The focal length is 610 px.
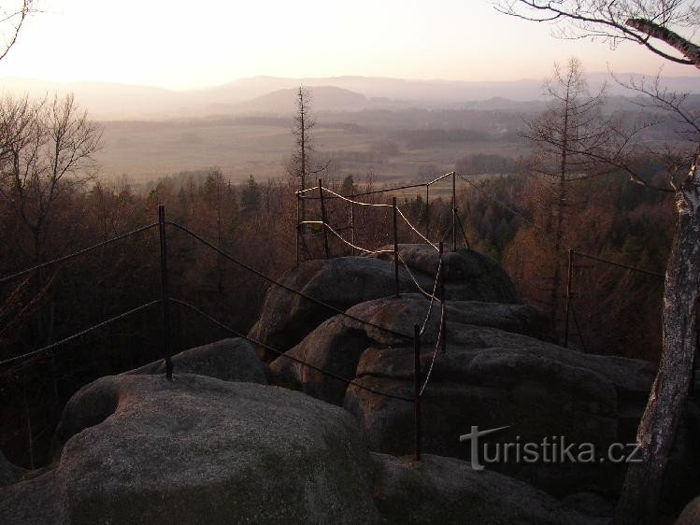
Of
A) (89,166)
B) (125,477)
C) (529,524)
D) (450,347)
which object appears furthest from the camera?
(89,166)

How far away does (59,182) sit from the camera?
2187cm

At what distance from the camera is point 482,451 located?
8.51 metres

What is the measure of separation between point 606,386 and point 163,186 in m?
43.6

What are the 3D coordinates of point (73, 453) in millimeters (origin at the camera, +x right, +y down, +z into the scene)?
(-2162, 1493, 4748)

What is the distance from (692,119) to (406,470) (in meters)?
4.69

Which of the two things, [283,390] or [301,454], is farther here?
[283,390]

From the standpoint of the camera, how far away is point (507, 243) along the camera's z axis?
50.9 metres

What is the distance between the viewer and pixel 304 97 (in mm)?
33408

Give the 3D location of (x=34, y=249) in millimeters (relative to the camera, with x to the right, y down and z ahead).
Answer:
(-10864, -434, 20899)

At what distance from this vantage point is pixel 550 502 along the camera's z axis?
727cm

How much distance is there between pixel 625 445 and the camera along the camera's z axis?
321 inches

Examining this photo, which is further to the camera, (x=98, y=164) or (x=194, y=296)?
(x=194, y=296)

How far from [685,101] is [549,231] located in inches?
881

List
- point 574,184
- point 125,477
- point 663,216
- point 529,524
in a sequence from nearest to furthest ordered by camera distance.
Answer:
1. point 125,477
2. point 529,524
3. point 574,184
4. point 663,216

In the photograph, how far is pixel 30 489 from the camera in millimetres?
4713

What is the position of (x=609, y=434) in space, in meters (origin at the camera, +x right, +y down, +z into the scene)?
(3.59, 2.38, 8.40)

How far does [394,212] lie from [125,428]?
5963mm

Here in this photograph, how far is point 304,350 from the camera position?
12649 mm

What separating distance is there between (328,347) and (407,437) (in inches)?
131

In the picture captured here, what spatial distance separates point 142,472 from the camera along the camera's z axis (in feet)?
14.8

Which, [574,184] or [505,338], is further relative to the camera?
[574,184]

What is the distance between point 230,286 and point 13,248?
15593mm
